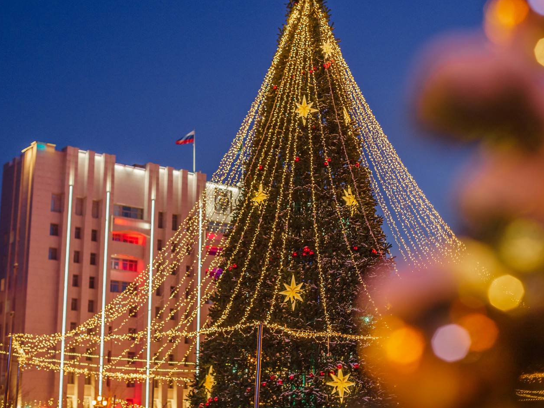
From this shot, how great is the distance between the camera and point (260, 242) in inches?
695

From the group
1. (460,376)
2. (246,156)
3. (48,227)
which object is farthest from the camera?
(48,227)

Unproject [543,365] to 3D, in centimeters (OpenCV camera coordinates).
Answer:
(75, 45, 199)

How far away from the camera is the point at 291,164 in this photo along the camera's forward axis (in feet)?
58.3

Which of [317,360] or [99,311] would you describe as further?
[99,311]

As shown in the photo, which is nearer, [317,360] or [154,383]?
[317,360]

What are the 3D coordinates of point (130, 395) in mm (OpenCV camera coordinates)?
(-11506, 15600, 58122)

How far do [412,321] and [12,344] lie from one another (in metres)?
30.5

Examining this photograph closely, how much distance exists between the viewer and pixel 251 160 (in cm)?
1866

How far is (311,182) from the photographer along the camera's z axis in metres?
17.6

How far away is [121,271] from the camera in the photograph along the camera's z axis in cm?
6071

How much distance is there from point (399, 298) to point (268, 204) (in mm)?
15440

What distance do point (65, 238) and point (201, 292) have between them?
38.8 ft

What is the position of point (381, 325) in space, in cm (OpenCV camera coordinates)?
(56, 63, 369)

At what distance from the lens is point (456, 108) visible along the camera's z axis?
2002mm

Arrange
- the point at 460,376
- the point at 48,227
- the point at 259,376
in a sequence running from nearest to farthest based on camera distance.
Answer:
the point at 460,376, the point at 259,376, the point at 48,227

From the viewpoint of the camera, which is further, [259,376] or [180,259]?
[180,259]

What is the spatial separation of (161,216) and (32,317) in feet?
47.3

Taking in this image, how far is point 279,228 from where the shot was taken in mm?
17577

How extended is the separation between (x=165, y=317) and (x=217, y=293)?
43.8 metres

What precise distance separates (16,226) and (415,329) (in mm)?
60716

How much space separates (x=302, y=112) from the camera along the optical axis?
17991mm

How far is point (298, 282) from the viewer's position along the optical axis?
56.3 ft
